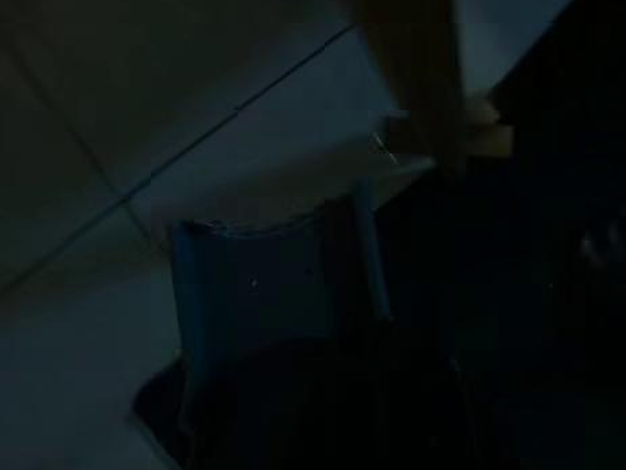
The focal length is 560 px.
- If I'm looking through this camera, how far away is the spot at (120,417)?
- 68.3 cm
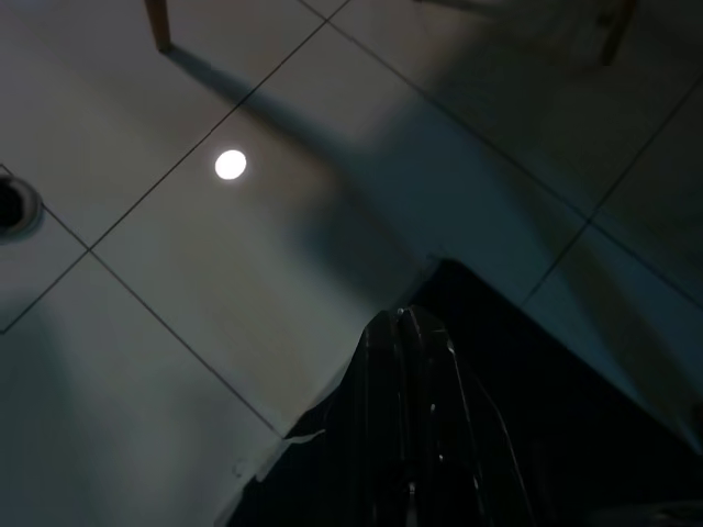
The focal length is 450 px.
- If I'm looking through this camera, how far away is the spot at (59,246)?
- 64.9 cm
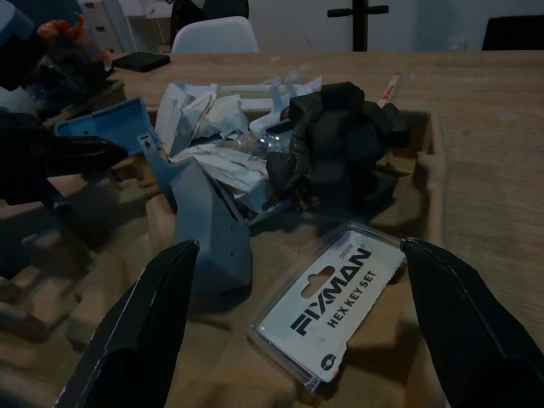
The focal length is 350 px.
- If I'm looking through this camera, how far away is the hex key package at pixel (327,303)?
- 18.5 cm
